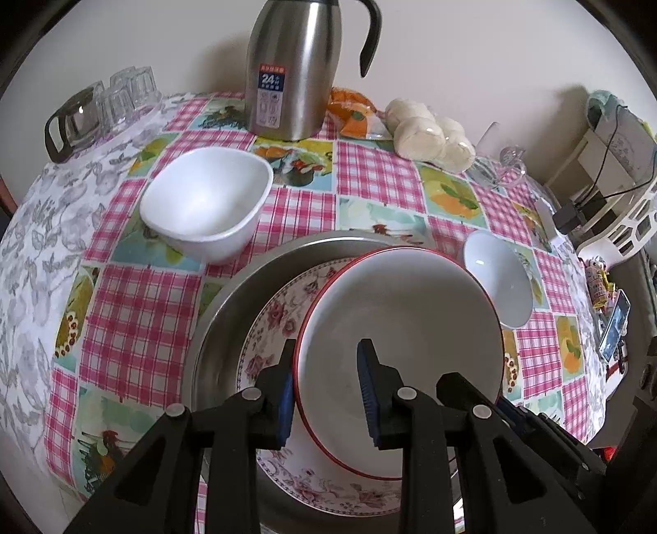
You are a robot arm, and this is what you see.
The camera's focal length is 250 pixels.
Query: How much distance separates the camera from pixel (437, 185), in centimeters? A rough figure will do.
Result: 35 centimeters, roughly.
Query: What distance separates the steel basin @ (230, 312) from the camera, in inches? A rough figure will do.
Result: I'd say 6 inches.
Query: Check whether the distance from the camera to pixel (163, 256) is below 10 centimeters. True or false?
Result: False.
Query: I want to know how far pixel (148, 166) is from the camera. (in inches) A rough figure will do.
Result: It's 10 inches away.
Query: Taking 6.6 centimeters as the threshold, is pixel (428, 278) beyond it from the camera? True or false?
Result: True.
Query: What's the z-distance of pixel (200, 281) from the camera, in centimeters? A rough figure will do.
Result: It's roughly 21 centimeters from the lens.
